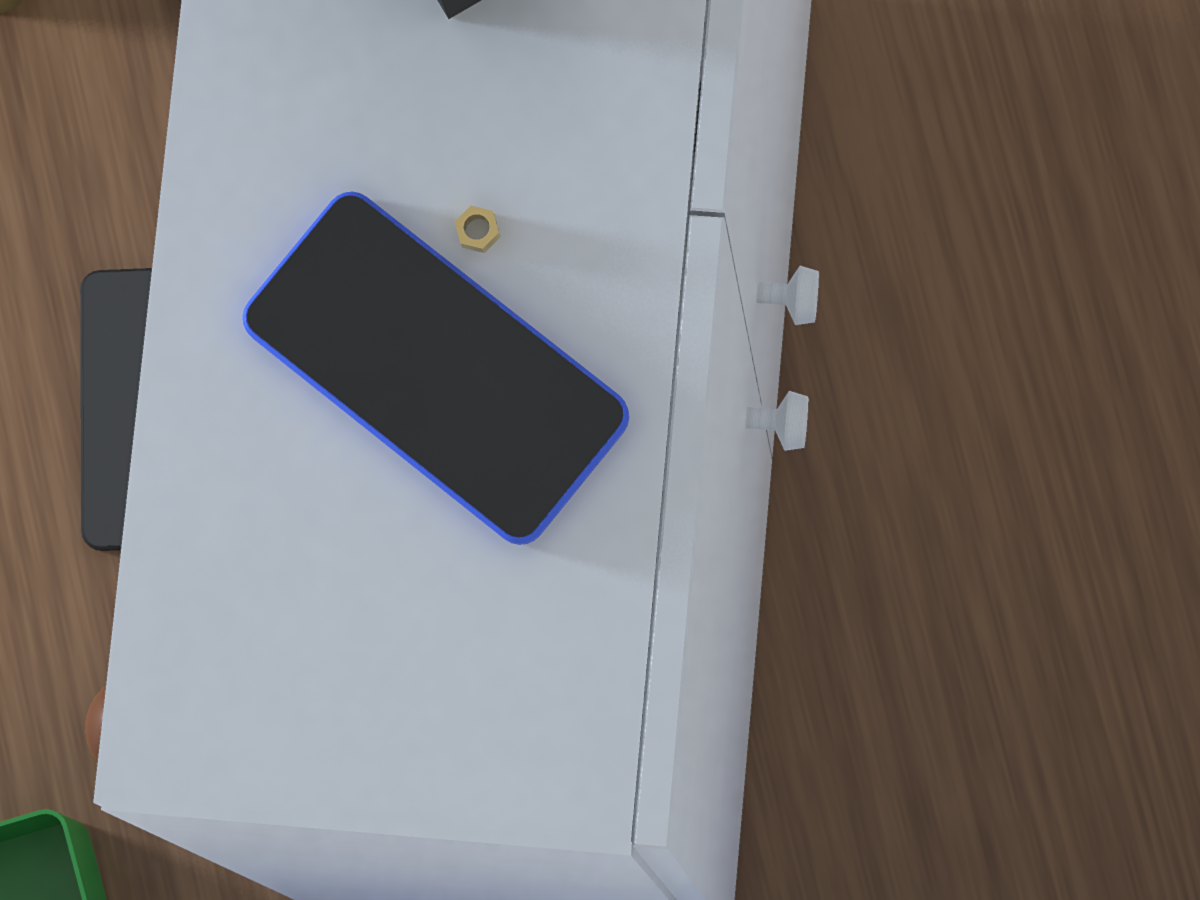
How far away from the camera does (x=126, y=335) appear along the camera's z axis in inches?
91.76

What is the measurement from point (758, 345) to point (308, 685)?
43.6 cm

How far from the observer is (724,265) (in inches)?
68.87

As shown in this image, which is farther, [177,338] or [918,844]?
[918,844]

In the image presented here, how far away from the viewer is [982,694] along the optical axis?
2272mm

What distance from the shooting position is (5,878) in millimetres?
2290

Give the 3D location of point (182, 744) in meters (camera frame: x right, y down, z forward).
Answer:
(-0.166, 0.117, 1.702)

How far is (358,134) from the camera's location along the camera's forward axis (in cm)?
173.9

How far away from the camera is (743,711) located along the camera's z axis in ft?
7.216

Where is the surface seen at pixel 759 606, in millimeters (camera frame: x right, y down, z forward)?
(85, 83, 2285)

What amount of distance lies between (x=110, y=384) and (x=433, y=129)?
0.629 metres

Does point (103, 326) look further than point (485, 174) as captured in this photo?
Yes

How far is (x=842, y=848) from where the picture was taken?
2264 mm

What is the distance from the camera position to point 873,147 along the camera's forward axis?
2327mm

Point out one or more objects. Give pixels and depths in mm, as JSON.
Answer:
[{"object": "phone", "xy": [436, 367], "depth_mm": 1712}]

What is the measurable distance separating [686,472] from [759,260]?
32.7 cm

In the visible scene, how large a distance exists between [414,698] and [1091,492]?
0.681m
